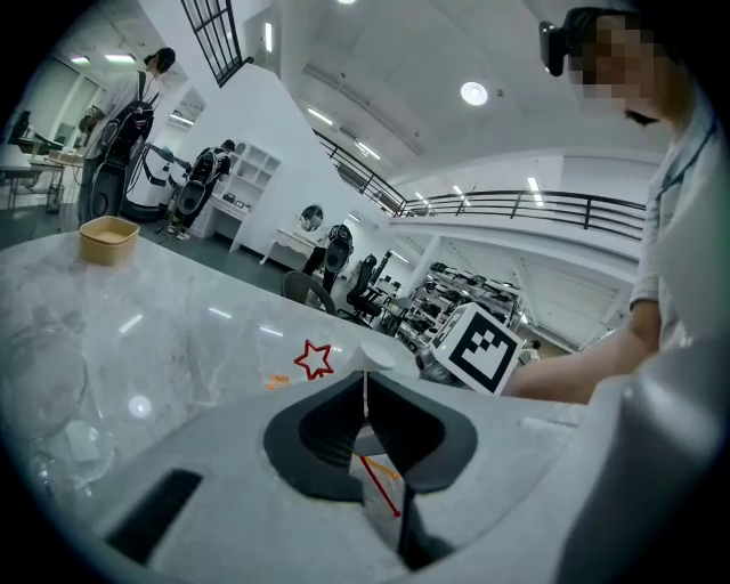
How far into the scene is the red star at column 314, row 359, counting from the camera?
0.35 m
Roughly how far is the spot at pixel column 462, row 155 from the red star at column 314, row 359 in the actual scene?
5.48 m
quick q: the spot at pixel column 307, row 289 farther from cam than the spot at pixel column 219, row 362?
yes
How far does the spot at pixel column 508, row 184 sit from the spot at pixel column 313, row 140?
4.28 m
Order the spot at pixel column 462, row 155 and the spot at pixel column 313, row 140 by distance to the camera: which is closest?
the spot at pixel column 313, row 140
